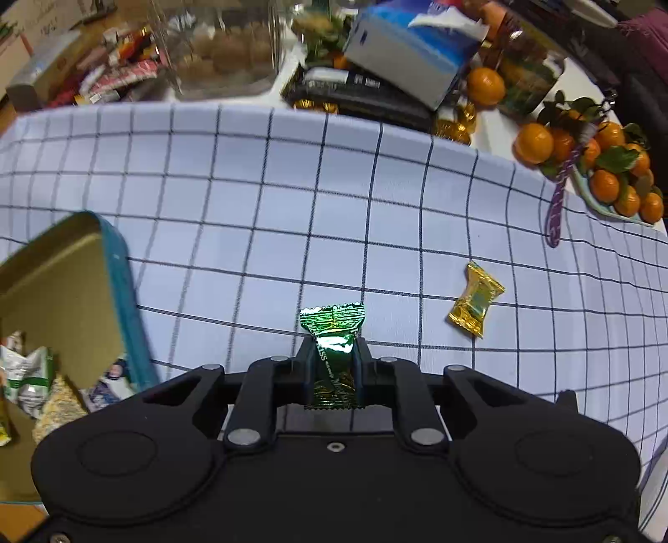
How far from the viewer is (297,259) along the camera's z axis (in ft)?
0.684

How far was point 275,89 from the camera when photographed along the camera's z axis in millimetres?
244

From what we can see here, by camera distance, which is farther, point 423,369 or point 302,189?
point 302,189

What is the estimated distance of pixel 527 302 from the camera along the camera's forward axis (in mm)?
210

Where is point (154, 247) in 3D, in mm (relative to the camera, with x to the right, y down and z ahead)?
(-135, -18, 202)

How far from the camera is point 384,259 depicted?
0.700 feet

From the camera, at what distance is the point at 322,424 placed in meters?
0.171

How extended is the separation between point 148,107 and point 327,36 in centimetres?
18.0

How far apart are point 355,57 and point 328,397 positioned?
0.880 feet

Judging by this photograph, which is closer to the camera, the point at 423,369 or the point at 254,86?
the point at 423,369

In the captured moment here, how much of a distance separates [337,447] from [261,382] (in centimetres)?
3.4

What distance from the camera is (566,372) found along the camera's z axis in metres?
0.191

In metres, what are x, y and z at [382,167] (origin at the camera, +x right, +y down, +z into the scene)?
(0.033, -0.078, 0.220)

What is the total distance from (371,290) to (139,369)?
155 mm

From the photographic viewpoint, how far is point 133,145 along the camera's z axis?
0.197 m

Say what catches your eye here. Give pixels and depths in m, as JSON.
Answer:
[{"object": "checked cloth", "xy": [292, 201], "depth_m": 0.219}, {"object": "green foil candy", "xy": [333, 324], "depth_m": 0.142}, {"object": "gold foil candy", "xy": [476, 299], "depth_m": 0.190}, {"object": "dark packet", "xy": [359, 90], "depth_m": 0.239}, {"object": "tissue box", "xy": [413, 42], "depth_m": 0.193}, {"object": "cookie jar", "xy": [226, 46], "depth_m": 0.213}]

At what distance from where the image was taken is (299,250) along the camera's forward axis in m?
0.211

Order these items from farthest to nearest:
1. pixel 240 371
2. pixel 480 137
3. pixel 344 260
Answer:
pixel 480 137 → pixel 344 260 → pixel 240 371
